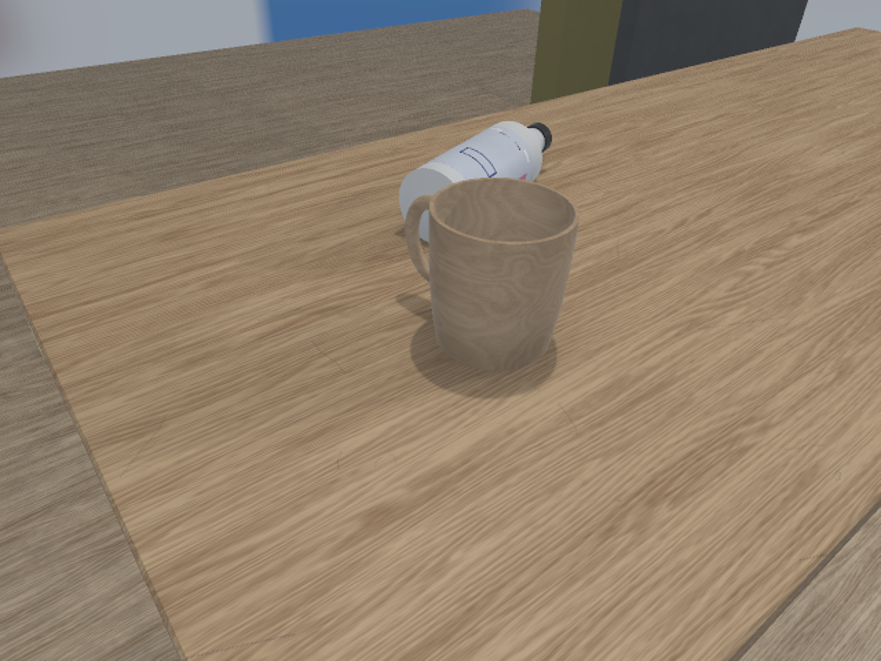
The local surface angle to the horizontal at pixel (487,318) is 87°.
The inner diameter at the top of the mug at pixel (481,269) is 8.4 centimeters.
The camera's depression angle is 36°.
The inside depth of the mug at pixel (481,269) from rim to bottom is 8.7 centimeters.
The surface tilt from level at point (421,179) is 90°.
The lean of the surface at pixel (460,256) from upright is 1°.
